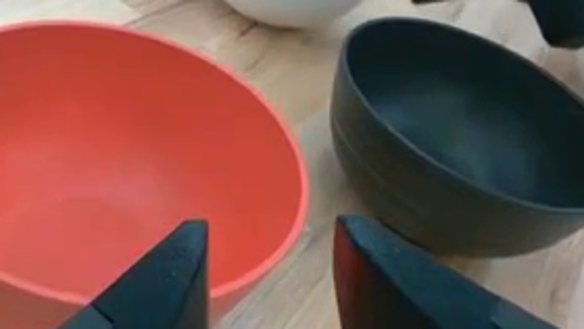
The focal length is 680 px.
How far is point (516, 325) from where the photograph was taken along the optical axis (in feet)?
0.237

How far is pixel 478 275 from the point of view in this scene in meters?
0.365

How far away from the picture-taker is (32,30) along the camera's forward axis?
0.879ft

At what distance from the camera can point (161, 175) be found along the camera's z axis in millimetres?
305

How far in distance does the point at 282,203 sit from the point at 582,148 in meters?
0.188

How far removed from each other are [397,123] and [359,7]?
0.192 meters

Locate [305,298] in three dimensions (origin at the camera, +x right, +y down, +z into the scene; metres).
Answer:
(0.005, 0.060, 0.311)

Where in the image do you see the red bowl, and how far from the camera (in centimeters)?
(86, 167), 29.9 centimeters

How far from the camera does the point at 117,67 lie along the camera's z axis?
0.294 meters

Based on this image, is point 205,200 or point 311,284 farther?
point 311,284

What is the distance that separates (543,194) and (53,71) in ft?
0.843

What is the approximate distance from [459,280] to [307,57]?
15.75 inches

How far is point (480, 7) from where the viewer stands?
2.126ft

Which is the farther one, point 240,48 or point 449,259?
point 240,48

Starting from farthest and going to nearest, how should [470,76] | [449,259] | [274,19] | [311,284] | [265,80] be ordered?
[274,19] > [265,80] > [470,76] > [449,259] > [311,284]

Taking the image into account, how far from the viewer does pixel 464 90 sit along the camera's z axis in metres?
0.404

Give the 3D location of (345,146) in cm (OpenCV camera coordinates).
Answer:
(2.4, -0.9, 33.0)

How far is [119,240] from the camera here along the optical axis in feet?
0.942
